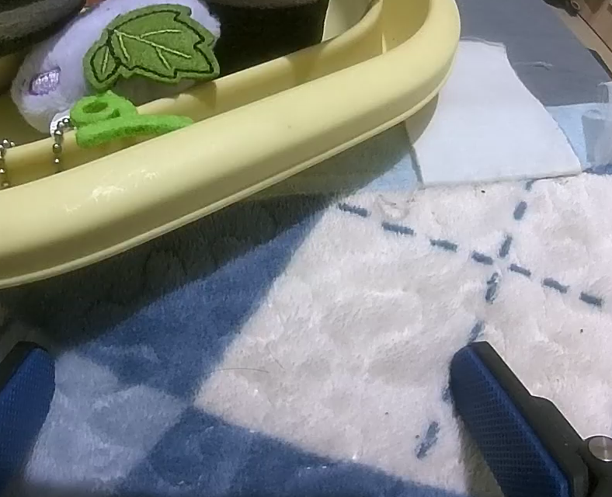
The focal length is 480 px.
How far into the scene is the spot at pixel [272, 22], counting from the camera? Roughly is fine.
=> 14 cm
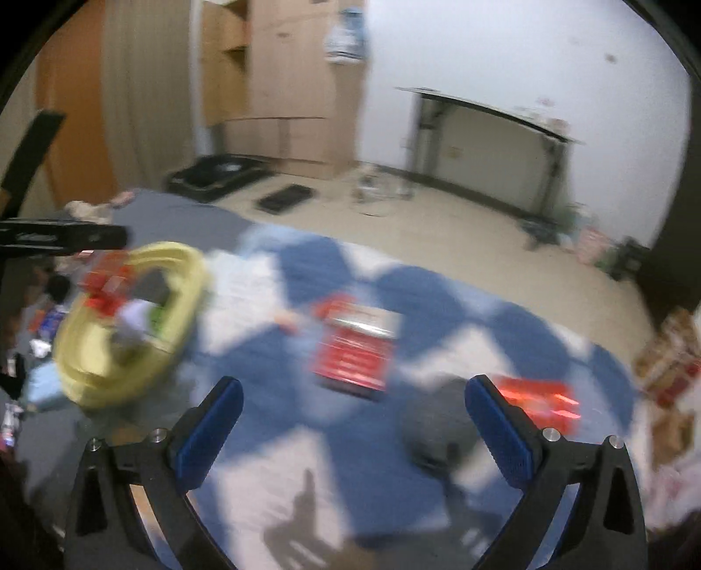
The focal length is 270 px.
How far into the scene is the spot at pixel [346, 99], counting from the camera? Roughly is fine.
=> 148 cm
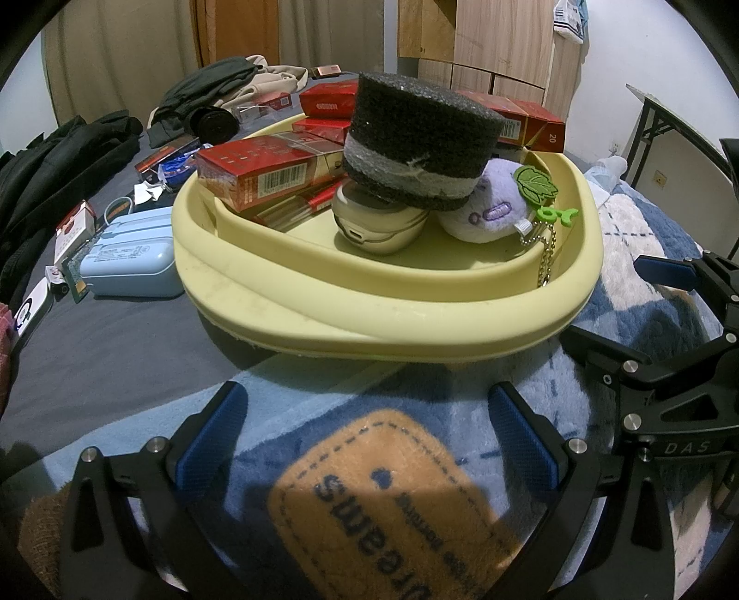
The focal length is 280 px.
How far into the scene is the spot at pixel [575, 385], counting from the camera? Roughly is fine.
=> 10 cm
